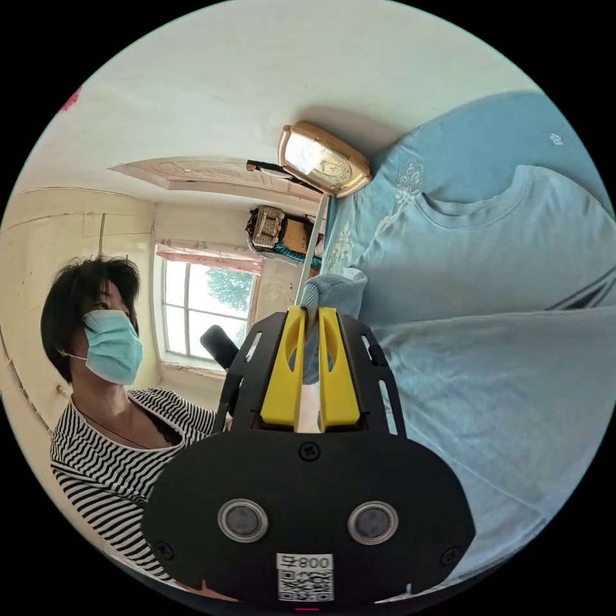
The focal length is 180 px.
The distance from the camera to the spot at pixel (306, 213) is 2126 mm.
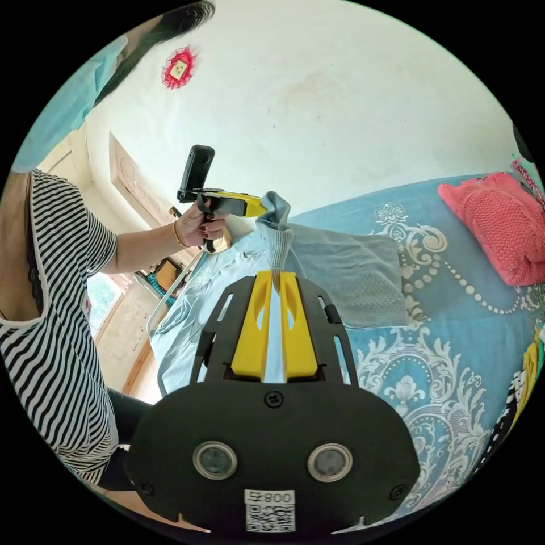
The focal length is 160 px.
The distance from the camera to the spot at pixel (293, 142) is 572 mm.
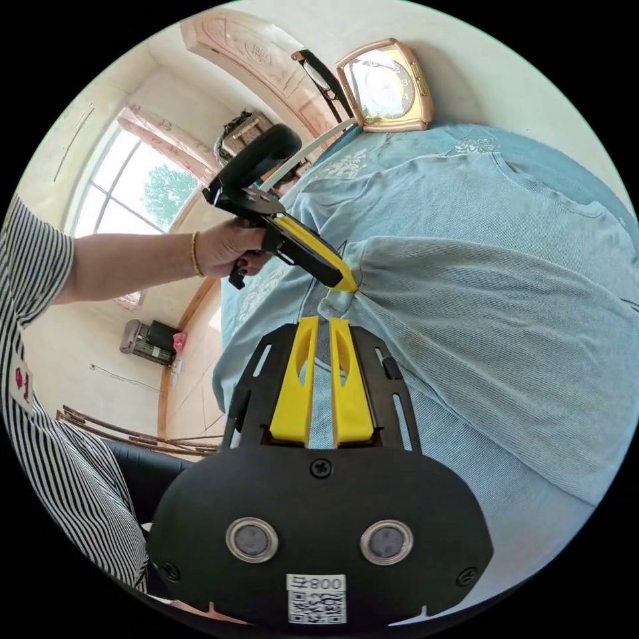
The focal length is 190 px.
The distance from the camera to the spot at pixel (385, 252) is 238 mm.
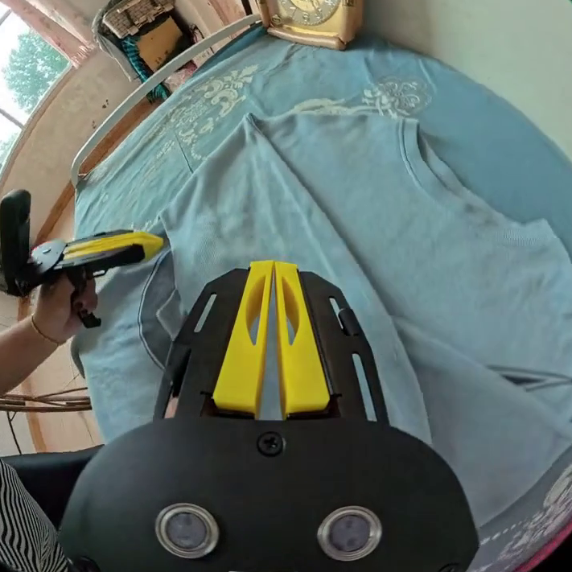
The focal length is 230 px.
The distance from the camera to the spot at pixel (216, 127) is 417 mm.
